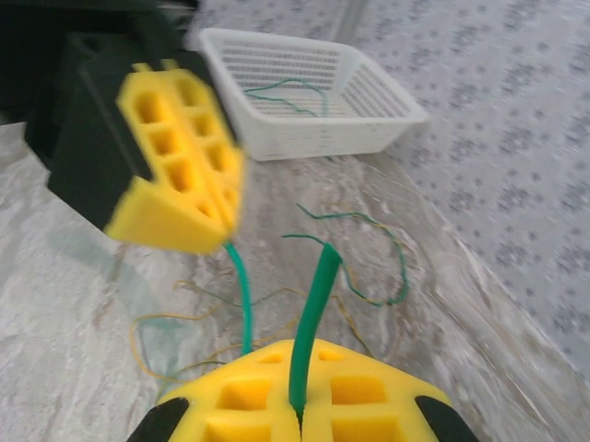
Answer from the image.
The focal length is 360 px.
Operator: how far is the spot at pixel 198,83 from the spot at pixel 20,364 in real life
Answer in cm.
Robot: 30.3 cm
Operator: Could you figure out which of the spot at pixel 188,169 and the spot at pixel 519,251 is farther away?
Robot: The spot at pixel 519,251
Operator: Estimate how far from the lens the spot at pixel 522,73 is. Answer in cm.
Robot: 50.3 cm
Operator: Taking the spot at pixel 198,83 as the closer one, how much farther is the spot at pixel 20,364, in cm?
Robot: 16.3 cm
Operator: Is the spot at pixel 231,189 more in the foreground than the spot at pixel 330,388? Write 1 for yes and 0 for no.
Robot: 0
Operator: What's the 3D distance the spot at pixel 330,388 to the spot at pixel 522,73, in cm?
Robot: 58.6 cm
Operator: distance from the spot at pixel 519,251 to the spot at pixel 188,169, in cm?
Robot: 56.6 cm
